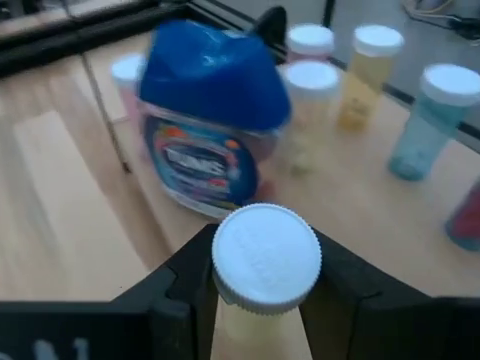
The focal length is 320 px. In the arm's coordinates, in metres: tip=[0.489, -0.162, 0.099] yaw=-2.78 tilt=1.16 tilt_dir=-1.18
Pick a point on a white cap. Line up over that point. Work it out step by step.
White cap: at (265, 248)
Where the gripper would land: (256, 310)
Error right in the picture ≈ 0.002 m
Error up in the picture ≈ -0.021 m, ignoring height (the point only appears above the landing spot because of the viewpoint)
Picture right, in the arm's axes = (cos(yaw), sin(yaw)) = (cos(-2.78), sin(-2.78)) = (-0.935, -0.354)
Picture up, in the arm's axes = (-sin(yaw), cos(yaw)) = (0.354, -0.935)
Move = error right * picture right + error up * picture up = 0.002 * (-0.935, -0.354) + (-0.021) * (0.354, -0.935) = (-0.009, 0.019) m
Goal = tip + move = (0.489, -0.162) + (-0.009, 0.019) = (0.480, -0.143) m
Distance to move = sqrt((-0.009)^2 + 0.019^2) = 0.021 m
Lined up before the move (within 0.02 m)? 0.021 >= 0.02, so no
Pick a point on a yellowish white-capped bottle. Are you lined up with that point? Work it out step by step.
Yellowish white-capped bottle: at (379, 41)
Where the gripper would land: (256, 310)
Error right in the picture ≈ 0.081 m
Error up in the picture ≈ 0.123 m
Picture right, in the arm's axes = (cos(yaw), sin(yaw)) = (cos(-2.78), sin(-2.78)) = (-0.935, -0.354)
Picture up, in the arm's axes = (-sin(yaw), cos(yaw)) = (0.354, -0.935)
Move = error right * picture right + error up * picture up = 0.081 * (-0.935, -0.354) + 0.123 * (0.354, -0.935) = (-0.032, -0.144) m
Goal = tip + move = (0.489, -0.162) + (-0.032, -0.144) = (0.457, -0.306) m
Distance to move = sqrt((-0.032)^2 + (-0.144)^2) = 0.148 m
Lined up (within 0.02 m)? 0.148 >= 0.02, so no
